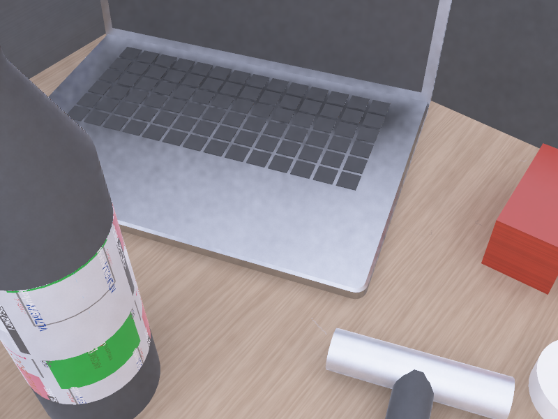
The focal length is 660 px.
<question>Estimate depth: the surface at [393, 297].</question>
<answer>18.1 in</answer>
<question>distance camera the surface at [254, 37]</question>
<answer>23.7 in</answer>
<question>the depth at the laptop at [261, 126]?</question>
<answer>22.1 in</answer>
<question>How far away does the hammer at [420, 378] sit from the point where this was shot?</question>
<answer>15.4 in</answer>
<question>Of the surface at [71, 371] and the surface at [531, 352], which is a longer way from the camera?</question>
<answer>the surface at [531, 352]</answer>
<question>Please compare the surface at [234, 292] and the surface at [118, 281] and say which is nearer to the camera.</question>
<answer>the surface at [118, 281]</answer>
